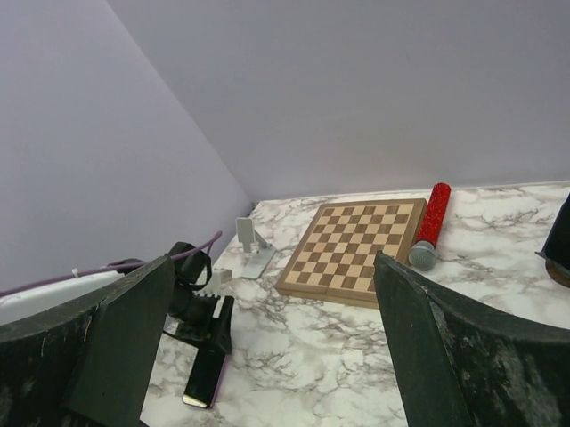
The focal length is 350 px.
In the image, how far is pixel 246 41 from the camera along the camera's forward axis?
0.799m

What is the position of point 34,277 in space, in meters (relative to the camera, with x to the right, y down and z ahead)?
(-0.546, 0.133, 0.745)

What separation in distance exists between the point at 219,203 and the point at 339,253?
500 millimetres

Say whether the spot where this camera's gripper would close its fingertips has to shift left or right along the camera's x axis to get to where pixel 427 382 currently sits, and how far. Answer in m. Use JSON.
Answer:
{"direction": "right", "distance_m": 0.043}

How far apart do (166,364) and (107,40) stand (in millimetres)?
825

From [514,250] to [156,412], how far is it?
2.570ft

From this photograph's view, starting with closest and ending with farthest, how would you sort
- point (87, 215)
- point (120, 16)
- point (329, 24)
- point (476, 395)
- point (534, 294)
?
point (476, 395)
point (534, 294)
point (329, 24)
point (87, 215)
point (120, 16)

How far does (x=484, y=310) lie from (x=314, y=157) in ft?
2.945

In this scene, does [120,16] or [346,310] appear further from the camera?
[120,16]

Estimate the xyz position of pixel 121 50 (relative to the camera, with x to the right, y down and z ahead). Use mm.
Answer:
(-438, -437, 914)

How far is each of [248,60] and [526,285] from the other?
2.415 ft

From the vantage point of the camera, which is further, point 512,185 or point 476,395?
point 512,185

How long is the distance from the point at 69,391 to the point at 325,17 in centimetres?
75.2

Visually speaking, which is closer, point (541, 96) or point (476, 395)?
point (476, 395)

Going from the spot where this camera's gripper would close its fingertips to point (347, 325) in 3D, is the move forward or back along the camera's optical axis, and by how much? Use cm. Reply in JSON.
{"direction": "forward", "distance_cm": 52.5}

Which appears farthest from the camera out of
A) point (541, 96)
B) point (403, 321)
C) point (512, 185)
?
point (512, 185)

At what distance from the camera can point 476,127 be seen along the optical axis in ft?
2.300

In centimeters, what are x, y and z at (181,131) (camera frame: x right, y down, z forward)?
(-31.7, -25.2, 104.3)

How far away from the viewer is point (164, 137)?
99.9cm

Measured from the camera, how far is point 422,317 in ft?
0.310

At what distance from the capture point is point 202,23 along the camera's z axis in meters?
0.817

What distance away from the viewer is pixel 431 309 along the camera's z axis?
88 millimetres

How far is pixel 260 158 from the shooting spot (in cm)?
106.8

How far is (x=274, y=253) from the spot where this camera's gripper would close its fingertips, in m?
0.806

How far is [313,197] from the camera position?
42.02 inches

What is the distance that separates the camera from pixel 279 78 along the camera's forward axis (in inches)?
32.69

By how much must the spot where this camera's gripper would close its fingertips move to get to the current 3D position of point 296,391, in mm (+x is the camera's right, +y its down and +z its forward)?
(22, 296, 473)
